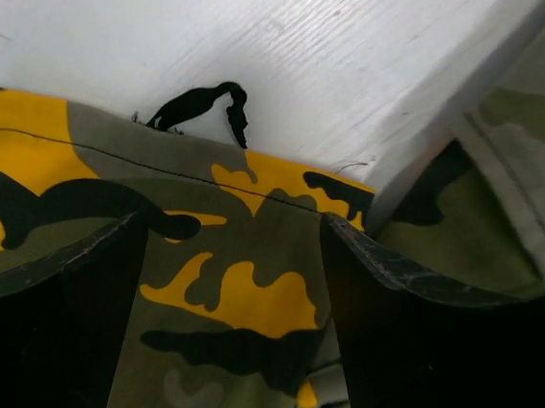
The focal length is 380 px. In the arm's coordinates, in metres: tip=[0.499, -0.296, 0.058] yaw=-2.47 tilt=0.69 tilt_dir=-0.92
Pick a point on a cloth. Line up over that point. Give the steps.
Cloth: pixel (229, 321)
Spot straight below the gripper: (232, 205)
Offset right in the image: about -0.001 m
Offset up in the image: about -0.051 m
Image right, in the arm's axes = (cos(yaw), sin(yaw)) = (cos(-2.47), sin(-2.47)) = (-0.783, -0.622)
Image up, in the arm's axes = (-sin(yaw), cos(yaw)) = (0.622, -0.783)
Move = offset right * image right + offset up * image up = -0.001 * (-0.783, -0.622) + (-0.051) * (0.622, -0.783) = (-0.031, 0.041) m
Target = tip + move = (0.499, -0.296) + (-0.031, 0.041) = (0.468, -0.255) m
Distance to move = sqrt((-0.031)^2 + 0.041^2) = 0.051 m
Lined up to begin with (within 0.02 m)? 0.051 >= 0.02, so no
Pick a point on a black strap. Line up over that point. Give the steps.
Black strap: pixel (195, 102)
Spot straight below the gripper: (232, 205)
Offset right in the image: about -0.017 m
Offset up in the image: about 0.047 m
Image right, in the arm's axes = (cos(yaw), sin(yaw)) = (cos(-2.47), sin(-2.47)) = (-0.783, -0.622)
Image up, in the arm's axes = (-sin(yaw), cos(yaw)) = (0.622, -0.783)
Move = offset right * image right + offset up * image up = -0.017 * (-0.783, -0.622) + 0.047 * (0.622, -0.783) = (0.043, -0.026) m
Target = tip + move = (0.499, -0.296) + (0.043, -0.026) = (0.542, -0.322) m
Distance to move = sqrt(0.043^2 + (-0.026)^2) = 0.050 m
Lined up to begin with (within 0.02 m)? 0.050 >= 0.02, so no
